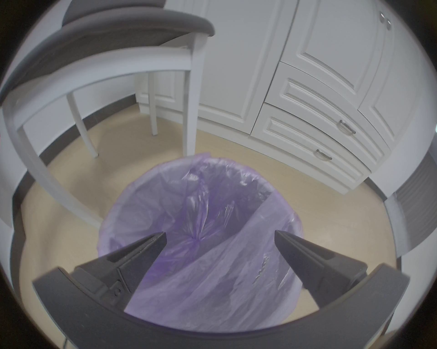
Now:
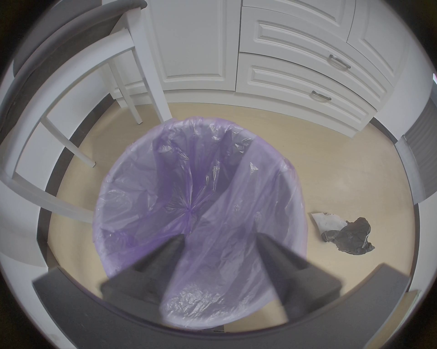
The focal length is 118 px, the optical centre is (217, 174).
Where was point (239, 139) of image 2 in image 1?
[263, 190]
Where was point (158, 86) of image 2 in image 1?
[195, 113]
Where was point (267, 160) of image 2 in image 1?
[280, 211]
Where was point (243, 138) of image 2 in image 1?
[266, 190]
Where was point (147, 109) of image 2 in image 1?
[166, 124]
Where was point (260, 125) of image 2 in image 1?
[264, 170]
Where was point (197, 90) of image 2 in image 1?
[217, 124]
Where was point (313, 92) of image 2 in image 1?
[317, 150]
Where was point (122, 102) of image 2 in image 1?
[144, 108]
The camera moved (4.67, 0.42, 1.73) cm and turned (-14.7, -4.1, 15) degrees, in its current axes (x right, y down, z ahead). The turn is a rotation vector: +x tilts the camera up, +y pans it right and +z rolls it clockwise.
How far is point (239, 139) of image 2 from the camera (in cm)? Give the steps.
Same point in image 1: (263, 190)
Lens distortion: small
Without the rotation = (263, 190) rotated by (14.7, 4.1, -15) degrees = (272, 146)
Disparity in x = 272 − 239 = 33 px
Pixels from centre = 272 − 217 = 55 px
Depth = (focal length × move right − pixels from centre × move ahead) / disparity = (118 × 4.67 − 55 × 1.73) / 33 = (551.06 − 95.15) / 33 = 455.91 / 33 = 13.8 cm
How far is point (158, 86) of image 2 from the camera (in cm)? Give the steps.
Same point in image 1: (195, 113)
Lens distortion: too large to triangulate
Depth ≈ 18.4 cm
